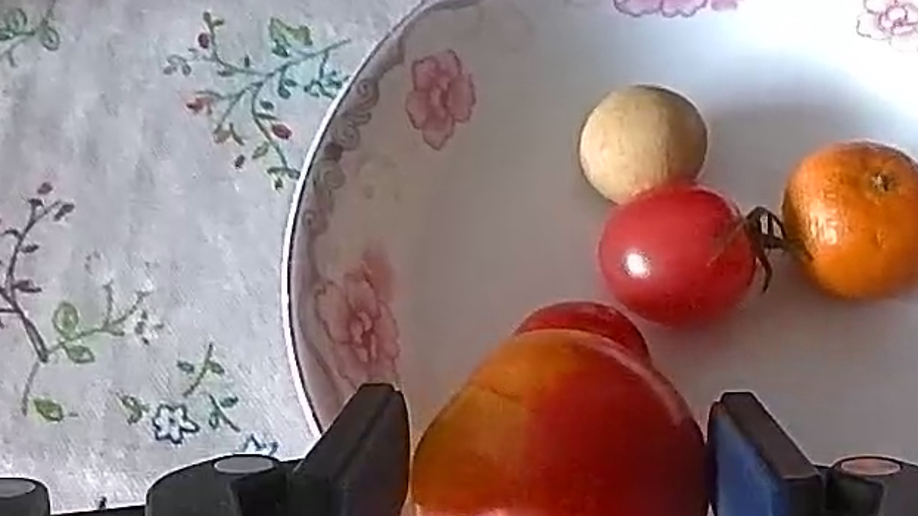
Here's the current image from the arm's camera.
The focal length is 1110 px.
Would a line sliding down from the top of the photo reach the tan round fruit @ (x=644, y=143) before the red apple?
yes
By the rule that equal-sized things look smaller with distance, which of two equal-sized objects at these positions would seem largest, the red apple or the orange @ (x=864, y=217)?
the red apple
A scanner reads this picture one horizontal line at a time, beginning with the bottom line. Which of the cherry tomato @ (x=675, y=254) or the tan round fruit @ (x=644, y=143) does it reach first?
the cherry tomato
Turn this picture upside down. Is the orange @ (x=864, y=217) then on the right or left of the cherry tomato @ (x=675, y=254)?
left
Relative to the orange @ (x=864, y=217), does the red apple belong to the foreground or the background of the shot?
the foreground
